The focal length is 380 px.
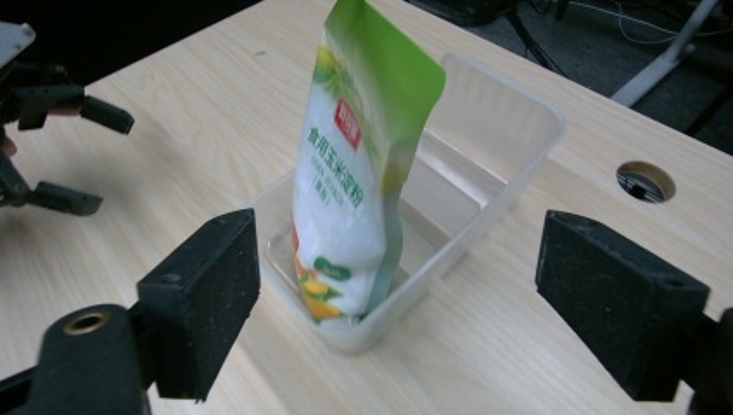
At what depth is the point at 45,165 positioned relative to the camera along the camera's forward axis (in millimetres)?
399

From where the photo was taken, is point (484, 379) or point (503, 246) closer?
point (484, 379)

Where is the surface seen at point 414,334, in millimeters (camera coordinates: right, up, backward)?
(37, -94, -279)

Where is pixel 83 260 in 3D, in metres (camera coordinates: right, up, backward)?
(-0.250, -0.046, -0.331)

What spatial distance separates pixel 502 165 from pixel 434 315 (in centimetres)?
15.3

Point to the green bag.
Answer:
[363, 173]

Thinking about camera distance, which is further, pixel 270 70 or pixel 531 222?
pixel 270 70

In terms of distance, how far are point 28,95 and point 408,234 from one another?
0.323 meters

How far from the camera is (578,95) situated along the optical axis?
40.7cm

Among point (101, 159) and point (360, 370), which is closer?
point (360, 370)

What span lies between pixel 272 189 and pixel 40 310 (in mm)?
218

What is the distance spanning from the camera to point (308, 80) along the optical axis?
17.64 inches

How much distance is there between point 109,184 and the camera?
37.9 cm

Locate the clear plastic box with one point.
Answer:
(509, 173)

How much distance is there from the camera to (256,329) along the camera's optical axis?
288 mm

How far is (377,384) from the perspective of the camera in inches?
10.29

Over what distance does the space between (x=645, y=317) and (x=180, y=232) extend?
0.351 meters

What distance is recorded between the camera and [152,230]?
0.344m

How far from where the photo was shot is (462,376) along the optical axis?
26.1 cm
